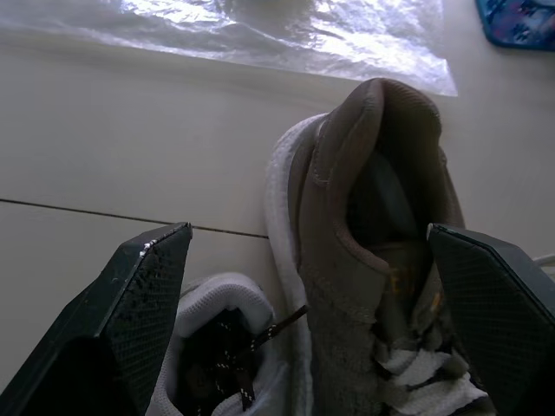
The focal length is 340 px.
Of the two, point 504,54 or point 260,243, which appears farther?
point 504,54

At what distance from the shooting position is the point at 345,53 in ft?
0.881

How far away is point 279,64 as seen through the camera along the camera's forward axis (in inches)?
10.08

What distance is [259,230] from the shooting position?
8.42 inches

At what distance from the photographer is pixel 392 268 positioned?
4.82 inches

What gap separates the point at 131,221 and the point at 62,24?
15.5 centimetres

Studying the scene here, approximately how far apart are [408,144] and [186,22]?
0.205 m

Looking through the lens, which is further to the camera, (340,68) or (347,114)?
(340,68)

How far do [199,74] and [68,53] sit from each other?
3.47 inches

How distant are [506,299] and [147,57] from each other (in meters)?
0.254

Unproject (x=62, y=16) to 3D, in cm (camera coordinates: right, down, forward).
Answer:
(-15.3, -13.5, 24.1)

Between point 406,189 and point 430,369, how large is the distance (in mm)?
69

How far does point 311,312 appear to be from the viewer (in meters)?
0.136

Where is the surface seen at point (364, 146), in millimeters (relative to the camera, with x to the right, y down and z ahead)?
(31, -22, 122)

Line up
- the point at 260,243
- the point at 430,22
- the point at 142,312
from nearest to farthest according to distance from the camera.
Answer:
the point at 142,312
the point at 260,243
the point at 430,22

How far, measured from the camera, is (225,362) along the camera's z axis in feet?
0.447

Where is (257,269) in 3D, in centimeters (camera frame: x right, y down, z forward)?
(-1.2, 3.7, 20.5)

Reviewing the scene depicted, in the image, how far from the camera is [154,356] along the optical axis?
7.4cm

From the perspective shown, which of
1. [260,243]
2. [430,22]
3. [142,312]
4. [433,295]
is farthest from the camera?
[430,22]

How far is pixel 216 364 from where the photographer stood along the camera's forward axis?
13.7 cm

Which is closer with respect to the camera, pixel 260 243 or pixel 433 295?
pixel 433 295

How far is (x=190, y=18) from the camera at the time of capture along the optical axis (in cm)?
25.7

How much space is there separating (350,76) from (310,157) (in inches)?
5.44
